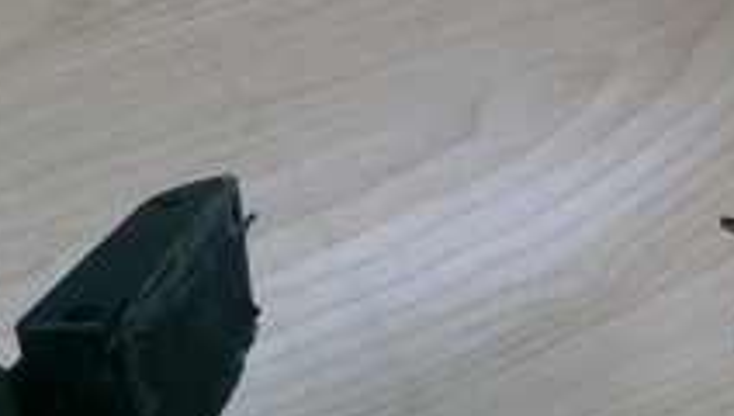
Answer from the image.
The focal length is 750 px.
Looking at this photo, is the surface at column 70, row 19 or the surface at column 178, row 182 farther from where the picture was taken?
The surface at column 70, row 19
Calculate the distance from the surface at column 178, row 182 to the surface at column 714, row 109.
Approx. 6.7 inches
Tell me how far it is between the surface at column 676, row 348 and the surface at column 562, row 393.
Approx. 1.4 inches
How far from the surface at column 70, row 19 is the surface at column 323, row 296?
Approx. 5.3 inches
